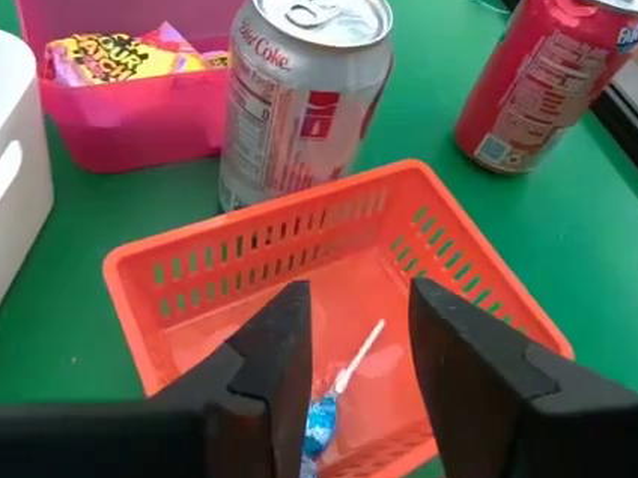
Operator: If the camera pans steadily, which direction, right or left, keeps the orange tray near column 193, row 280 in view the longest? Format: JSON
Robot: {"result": "left"}
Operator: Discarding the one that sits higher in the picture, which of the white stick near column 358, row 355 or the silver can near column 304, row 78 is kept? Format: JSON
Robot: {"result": "the white stick"}
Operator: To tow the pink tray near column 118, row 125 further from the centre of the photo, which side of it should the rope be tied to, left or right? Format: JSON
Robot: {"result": "left"}
